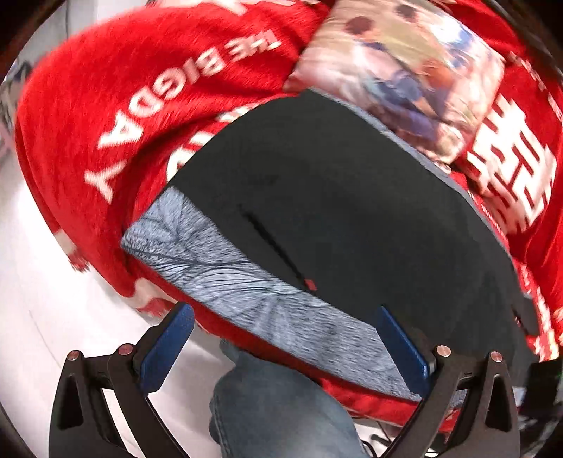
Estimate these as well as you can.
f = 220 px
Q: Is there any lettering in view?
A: Yes, on the fabric.
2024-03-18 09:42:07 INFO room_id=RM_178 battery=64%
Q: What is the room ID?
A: The room ID is RM_178.
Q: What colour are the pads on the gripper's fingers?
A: The pads on the gripper's fingers are blue.
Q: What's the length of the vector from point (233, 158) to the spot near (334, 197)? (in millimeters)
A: Around 94 mm, point to point.
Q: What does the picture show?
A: A gripper with two fingers is held over a dark fabric item with a grey patterned border, lying on red and white fabric near a printed cushion.
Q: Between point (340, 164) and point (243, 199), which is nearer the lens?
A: Point (243, 199) is closer.
